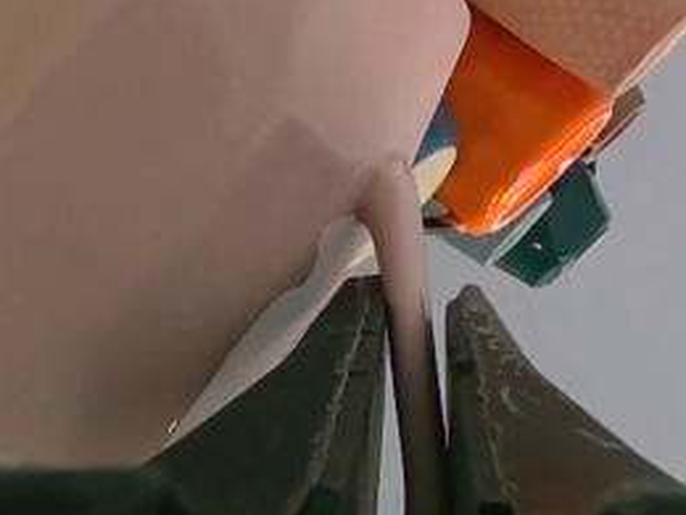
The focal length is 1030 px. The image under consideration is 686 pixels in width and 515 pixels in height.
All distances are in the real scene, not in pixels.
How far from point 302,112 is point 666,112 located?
0.697 metres

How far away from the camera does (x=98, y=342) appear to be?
121 millimetres

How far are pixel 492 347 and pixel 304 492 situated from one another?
0.038 m

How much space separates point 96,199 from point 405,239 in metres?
0.037

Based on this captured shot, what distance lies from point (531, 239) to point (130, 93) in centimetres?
45.7

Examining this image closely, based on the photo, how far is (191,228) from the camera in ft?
0.402

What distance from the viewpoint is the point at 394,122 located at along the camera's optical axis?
134mm

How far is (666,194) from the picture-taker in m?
0.780

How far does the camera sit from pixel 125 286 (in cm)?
12.1

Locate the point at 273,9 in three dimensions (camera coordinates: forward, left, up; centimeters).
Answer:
(12.3, 0.8, 3.0)

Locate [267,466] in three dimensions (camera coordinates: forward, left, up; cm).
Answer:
(7.4, 0.5, -1.4)

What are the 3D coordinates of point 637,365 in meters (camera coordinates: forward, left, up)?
(0.817, -0.234, -0.085)

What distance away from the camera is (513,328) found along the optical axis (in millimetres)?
105

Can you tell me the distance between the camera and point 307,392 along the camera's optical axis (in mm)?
92

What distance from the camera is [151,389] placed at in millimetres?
126

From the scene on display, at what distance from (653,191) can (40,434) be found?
721mm

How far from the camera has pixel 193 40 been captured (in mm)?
121

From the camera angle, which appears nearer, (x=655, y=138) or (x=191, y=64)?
(x=191, y=64)
